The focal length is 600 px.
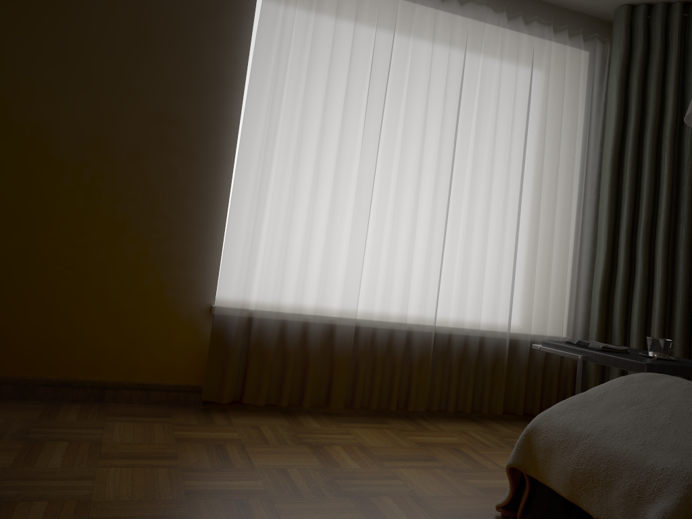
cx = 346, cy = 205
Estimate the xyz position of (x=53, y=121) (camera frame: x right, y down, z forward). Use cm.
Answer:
(-132, -38, 270)

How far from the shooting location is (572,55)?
142 inches

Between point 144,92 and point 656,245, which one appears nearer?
point 144,92

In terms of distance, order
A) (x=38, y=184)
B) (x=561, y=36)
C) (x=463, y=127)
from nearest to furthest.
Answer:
(x=38, y=184)
(x=463, y=127)
(x=561, y=36)

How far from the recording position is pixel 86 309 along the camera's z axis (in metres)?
2.71

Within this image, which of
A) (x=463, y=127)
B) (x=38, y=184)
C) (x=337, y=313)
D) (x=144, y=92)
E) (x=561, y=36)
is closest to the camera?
(x=38, y=184)

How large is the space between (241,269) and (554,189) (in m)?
1.86

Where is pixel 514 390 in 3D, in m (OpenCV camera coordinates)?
(0.94, 1.03, 3.34)

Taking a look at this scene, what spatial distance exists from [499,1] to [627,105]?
984 millimetres

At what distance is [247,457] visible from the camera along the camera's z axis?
7.25 ft

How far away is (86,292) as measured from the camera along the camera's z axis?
2708mm

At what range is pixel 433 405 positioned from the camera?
3.16 meters

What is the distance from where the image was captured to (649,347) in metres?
2.48

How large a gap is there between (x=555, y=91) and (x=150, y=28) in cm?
229

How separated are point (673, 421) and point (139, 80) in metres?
2.52

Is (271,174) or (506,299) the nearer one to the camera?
(271,174)

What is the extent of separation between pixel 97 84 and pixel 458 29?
75.6 inches

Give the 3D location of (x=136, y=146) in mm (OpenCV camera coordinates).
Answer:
(-989, -280, 2812)

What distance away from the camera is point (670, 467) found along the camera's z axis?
143 centimetres

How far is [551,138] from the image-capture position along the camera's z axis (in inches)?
138

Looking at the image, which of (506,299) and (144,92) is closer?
(144,92)

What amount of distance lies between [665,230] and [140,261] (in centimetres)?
278

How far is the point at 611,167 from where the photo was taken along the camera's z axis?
11.4ft
